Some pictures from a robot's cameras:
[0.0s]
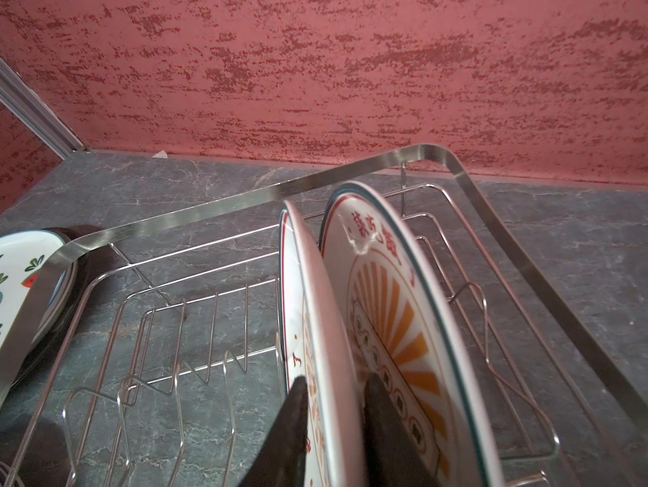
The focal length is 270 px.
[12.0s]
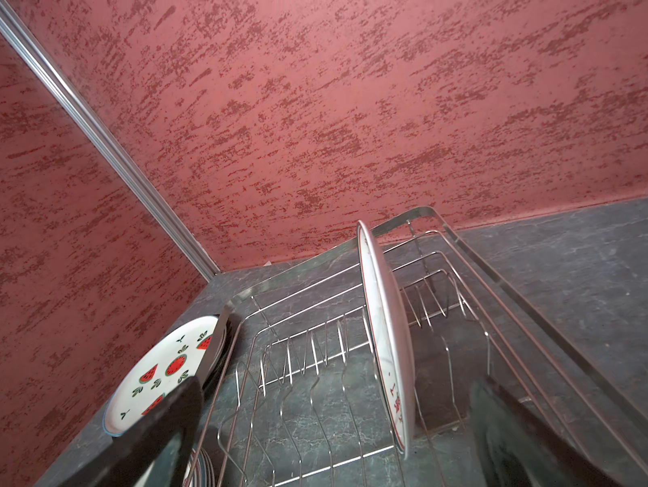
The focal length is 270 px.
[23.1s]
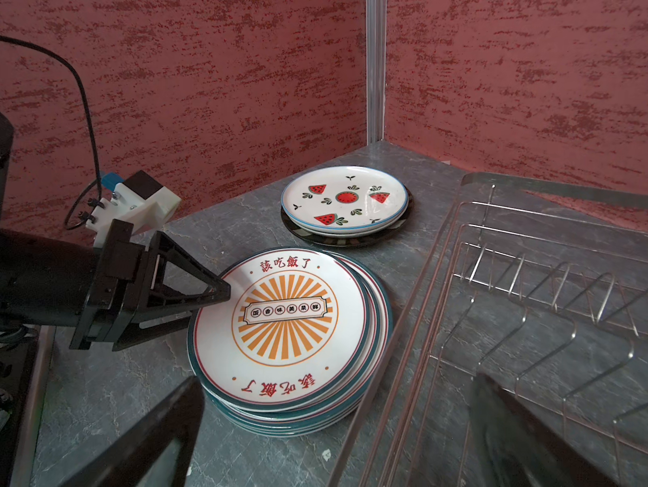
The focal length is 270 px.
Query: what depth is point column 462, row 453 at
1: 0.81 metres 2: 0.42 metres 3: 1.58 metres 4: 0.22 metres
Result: 4
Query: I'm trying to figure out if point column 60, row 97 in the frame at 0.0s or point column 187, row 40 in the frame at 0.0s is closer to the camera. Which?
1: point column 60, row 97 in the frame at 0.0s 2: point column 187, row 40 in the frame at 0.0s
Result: 2
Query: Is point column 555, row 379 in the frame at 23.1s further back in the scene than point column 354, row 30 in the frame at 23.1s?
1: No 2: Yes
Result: 1
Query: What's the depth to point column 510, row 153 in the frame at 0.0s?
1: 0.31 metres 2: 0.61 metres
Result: 1
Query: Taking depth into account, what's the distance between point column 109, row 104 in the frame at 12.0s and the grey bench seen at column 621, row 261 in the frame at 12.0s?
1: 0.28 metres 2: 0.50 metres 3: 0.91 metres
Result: 3
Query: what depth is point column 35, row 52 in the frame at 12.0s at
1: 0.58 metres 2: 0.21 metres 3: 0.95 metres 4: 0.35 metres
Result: 1
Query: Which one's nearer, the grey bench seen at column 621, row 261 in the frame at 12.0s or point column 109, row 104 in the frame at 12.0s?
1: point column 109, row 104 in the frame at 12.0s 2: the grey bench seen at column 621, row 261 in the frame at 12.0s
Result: 2
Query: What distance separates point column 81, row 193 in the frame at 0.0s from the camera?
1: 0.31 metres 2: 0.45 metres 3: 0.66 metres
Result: 2
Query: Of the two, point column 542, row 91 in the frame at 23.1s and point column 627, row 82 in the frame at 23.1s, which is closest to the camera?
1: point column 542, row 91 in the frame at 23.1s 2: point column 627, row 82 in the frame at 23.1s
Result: 2
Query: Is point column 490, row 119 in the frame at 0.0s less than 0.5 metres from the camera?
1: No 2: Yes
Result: 2
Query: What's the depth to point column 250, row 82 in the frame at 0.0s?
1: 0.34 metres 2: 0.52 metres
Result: 1
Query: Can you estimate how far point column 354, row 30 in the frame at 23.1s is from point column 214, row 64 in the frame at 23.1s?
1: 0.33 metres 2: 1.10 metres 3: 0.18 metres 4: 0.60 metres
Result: 1
